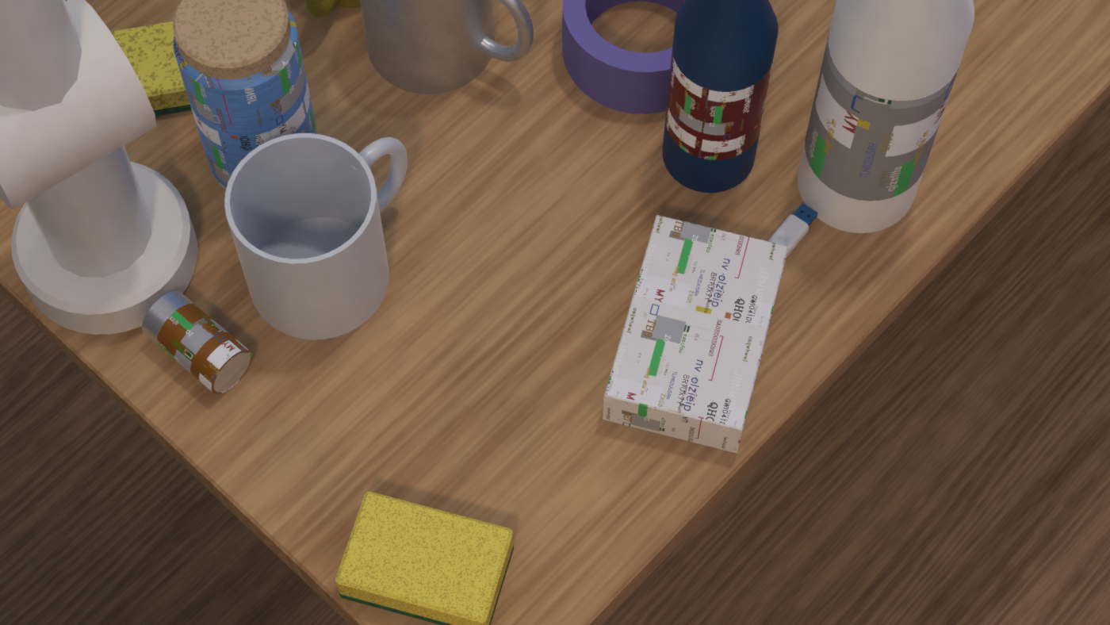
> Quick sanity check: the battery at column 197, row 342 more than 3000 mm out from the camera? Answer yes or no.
No
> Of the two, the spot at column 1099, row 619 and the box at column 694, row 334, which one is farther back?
spot at column 1099, row 619
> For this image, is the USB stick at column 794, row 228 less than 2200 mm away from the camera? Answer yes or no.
Yes
